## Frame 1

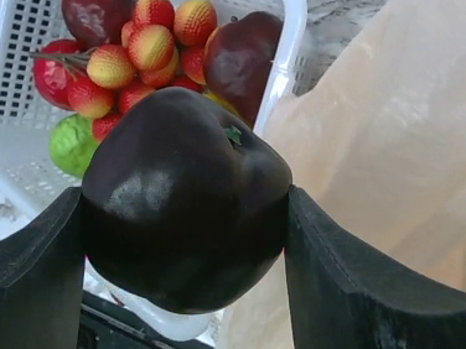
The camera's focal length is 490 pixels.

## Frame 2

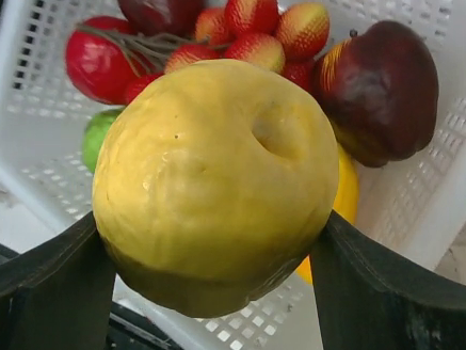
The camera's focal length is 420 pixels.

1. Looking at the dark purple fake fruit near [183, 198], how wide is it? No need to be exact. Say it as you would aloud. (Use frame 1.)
six centimetres
